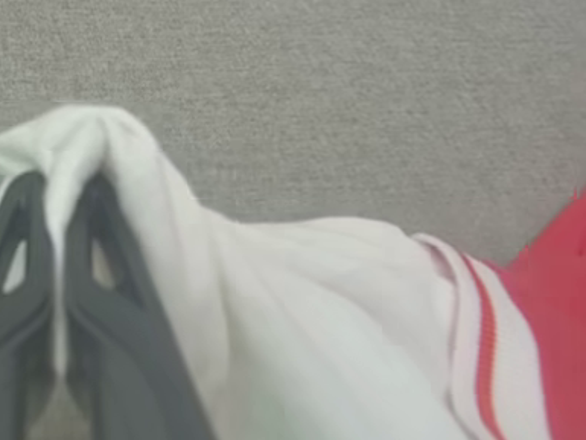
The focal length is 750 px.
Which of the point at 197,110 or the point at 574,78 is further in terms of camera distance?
the point at 574,78

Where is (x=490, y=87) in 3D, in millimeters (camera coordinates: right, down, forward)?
(66, -46, 279)

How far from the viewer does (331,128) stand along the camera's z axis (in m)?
0.240

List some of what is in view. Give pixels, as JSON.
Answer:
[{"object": "white sleeve", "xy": [289, 375]}]

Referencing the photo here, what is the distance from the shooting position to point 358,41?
0.271m

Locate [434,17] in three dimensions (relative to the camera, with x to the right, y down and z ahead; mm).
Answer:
(52, -76, 296)

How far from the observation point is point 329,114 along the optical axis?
9.59 inches

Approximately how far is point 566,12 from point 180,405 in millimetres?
301

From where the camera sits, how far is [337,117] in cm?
24.4

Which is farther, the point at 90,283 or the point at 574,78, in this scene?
the point at 574,78

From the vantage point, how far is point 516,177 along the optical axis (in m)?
0.255

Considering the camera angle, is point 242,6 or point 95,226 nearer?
point 95,226

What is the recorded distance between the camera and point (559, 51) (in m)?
0.308

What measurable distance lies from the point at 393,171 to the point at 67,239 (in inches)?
6.48

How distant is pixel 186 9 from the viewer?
252 mm

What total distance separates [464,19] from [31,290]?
0.257 meters

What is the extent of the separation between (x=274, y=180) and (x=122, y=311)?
5.73 inches

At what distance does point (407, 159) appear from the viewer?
244mm
